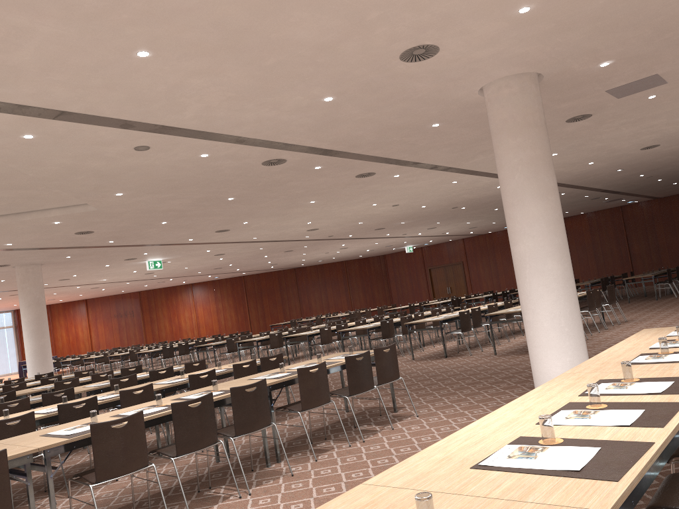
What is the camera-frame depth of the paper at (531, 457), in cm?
234.5
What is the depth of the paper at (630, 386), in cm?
331.9
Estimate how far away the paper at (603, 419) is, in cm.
280.9
